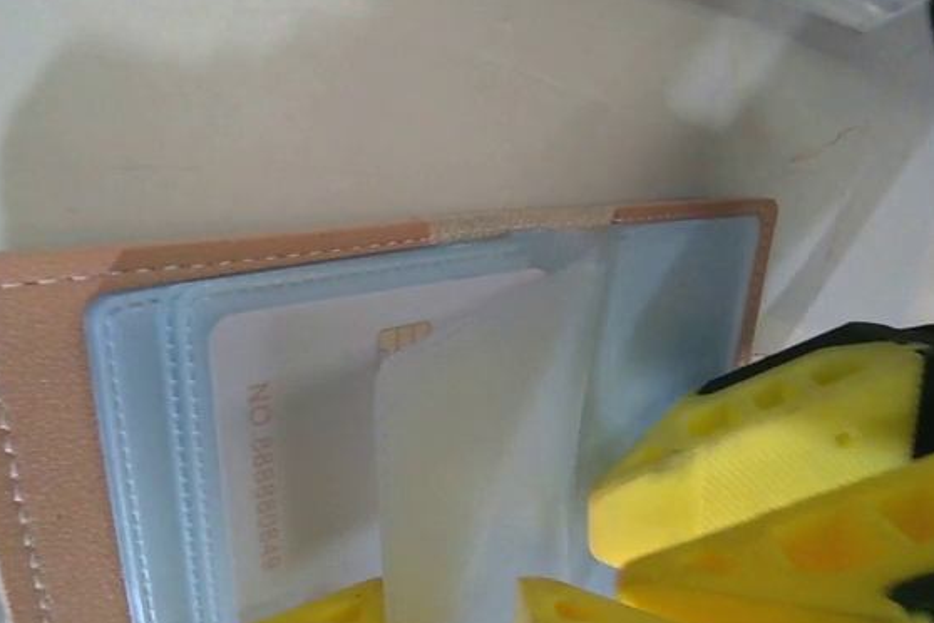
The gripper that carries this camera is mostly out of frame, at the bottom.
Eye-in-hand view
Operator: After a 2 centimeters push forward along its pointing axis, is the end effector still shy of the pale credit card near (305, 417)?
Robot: no
